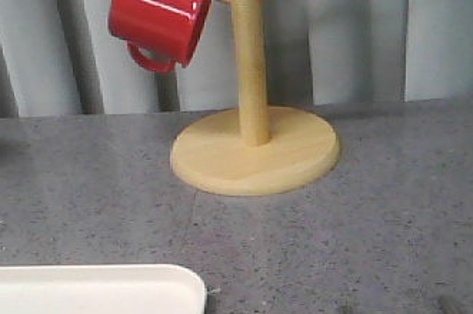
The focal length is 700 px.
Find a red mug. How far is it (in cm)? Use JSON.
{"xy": [160, 0], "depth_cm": 52.6}
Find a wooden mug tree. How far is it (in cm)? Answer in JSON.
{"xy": [259, 149], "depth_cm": 60.1}
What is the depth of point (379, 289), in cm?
45.2
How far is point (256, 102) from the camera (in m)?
0.593
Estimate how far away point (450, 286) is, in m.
0.449
